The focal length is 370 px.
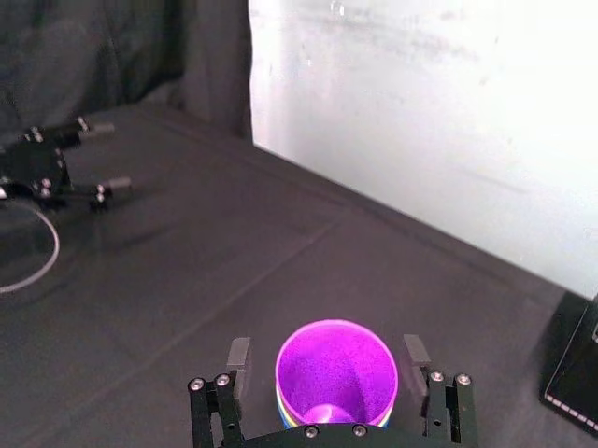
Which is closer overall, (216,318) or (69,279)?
(216,318)

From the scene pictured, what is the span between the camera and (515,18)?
52.6cm

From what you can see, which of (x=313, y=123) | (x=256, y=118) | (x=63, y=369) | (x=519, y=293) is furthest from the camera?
(x=256, y=118)

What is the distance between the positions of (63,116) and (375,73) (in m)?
0.624

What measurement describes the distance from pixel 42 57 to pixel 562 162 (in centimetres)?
89.6

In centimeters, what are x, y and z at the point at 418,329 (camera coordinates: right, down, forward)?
(10.8, 9.3, 34.2)

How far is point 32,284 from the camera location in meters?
0.379

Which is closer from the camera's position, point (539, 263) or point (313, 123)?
point (539, 263)

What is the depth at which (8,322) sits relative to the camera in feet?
1.116

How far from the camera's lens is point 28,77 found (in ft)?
2.153

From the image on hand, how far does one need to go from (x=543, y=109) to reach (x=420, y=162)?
234 millimetres

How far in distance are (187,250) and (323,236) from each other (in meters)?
0.161

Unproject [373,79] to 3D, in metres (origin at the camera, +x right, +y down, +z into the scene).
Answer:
(0.141, -0.300, 0.732)

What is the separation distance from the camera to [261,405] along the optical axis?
284mm

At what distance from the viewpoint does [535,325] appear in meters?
0.347

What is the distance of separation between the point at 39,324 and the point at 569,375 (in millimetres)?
443

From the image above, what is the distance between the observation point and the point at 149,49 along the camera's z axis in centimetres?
75.4

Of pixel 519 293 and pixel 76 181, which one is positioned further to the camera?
pixel 76 181

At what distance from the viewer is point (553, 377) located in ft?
0.945

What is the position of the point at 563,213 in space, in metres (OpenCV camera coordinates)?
(0.425, -0.027, 0.593)

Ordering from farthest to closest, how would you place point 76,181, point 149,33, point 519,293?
1. point 149,33
2. point 76,181
3. point 519,293

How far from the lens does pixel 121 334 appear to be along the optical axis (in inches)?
13.08

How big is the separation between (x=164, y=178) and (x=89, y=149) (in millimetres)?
182
